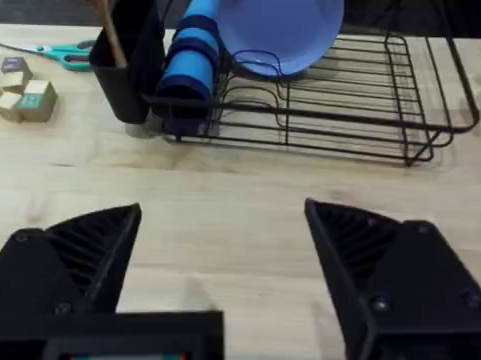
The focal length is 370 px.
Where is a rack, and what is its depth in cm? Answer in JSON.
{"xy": [361, 108], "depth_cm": 55.7}
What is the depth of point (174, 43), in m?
0.512
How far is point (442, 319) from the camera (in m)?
0.114
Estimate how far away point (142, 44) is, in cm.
45.6
